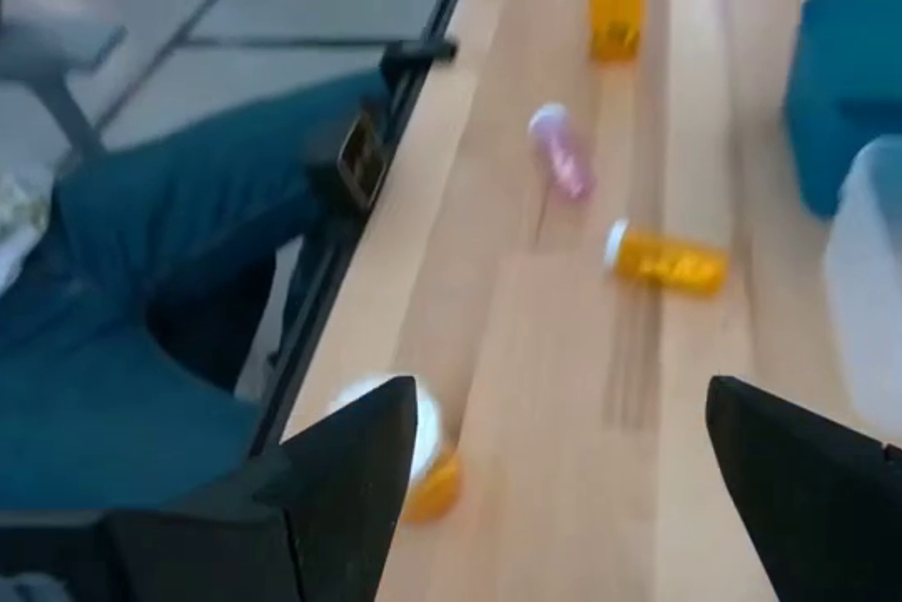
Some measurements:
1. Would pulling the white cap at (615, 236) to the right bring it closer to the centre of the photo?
no
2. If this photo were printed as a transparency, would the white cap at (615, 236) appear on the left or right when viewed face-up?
right
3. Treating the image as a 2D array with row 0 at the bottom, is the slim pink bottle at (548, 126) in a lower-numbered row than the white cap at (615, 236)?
no
